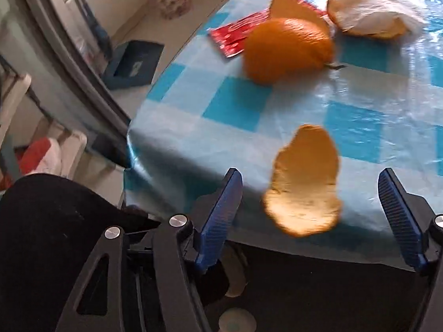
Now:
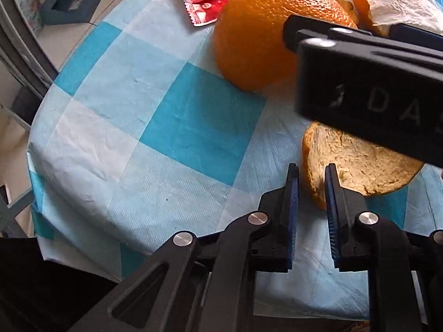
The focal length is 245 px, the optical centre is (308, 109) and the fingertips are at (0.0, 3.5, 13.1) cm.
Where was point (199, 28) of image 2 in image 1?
[231, 57]
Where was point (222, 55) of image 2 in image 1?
[245, 67]
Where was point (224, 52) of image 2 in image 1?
[245, 65]
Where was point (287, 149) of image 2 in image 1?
[286, 111]
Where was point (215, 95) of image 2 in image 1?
[244, 89]
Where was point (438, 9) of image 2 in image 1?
[401, 3]
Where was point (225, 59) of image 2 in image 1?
[246, 68]
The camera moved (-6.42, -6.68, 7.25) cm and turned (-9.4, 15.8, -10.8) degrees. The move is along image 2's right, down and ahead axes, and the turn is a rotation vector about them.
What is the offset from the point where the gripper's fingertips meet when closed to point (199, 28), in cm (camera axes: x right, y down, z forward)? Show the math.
In image 1: (231, 57)
Lens distortion: noticeable, but triangulation still works here
Corrected for the turn = (231, 57) rotated by (9.4, -15.8, 10.8) degrees = (158, -21)
Shift in y = -21 − 28 = -49 px
Pixels from centre = -21 − 109 = -130 px
Depth = (focal length × move down − pixels from centre × move ahead) ÷ shift = (245 × (-6.68) − (-130) × 7.25) ÷ (-49) = (-1636.6 − (-942.5)) ÷ (-49) = -694.1 ÷ (-49) = 14.2 cm
Right of the camera ≈ -7.2 cm
Down from the camera ≈ -5.3 cm
Offset = (right, down, depth) − fingertips = (-7.2, -5.3, 14.2) − (0.0, 3.5, 13.1) = (-7.2, -8.8, 1.1) cm
Between the fingers? no
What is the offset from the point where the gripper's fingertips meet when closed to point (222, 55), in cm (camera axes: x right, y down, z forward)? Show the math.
In image 1: (245, 67)
Lens distortion: small
Corrected for the turn = (245, 67) rotated by (9.4, -15.8, 10.8) degrees = (175, -4)
Shift in y = -4 − 55 = -59 px
Pixels from centre = -4 − 109 = -113 px
Depth = (focal length × move down − pixels from centre × move ahead) ÷ shift = (245 × (-6.68) − (-113) × 7.25) ÷ (-59) = (-1636.6 − (-819.25)) ÷ (-59) = -817.35 ÷ (-59) = 13.9 cm
Right of the camera ≈ -5.3 cm
Down from the camera ≈ -3.3 cm
Offset = (right, down, depth) − fingertips = (-5.3, -3.3, 13.9) − (0.0, 3.5, 13.1) = (-5.3, -6.8, 0.8) cm
Between the fingers? no
